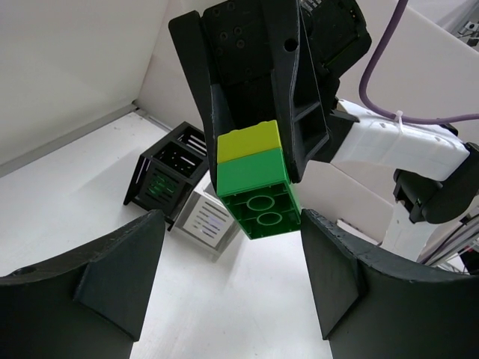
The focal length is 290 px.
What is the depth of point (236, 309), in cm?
52.7
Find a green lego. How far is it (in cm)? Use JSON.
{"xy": [255, 191], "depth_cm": 13.3}
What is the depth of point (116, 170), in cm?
63.1
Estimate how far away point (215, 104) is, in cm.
17.4
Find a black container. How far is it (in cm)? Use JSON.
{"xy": [182, 149], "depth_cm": 58.0}
